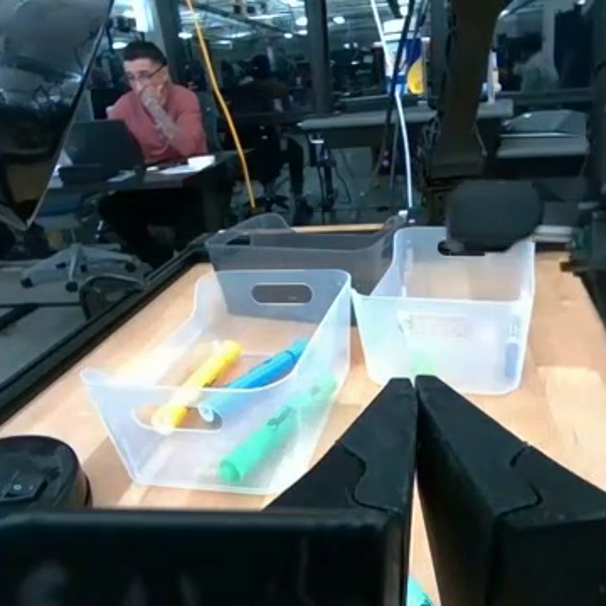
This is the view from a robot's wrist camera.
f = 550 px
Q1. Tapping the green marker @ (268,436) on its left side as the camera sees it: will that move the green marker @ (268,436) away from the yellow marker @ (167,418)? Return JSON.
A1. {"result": "yes"}

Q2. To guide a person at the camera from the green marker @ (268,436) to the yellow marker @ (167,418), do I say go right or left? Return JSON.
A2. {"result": "left"}

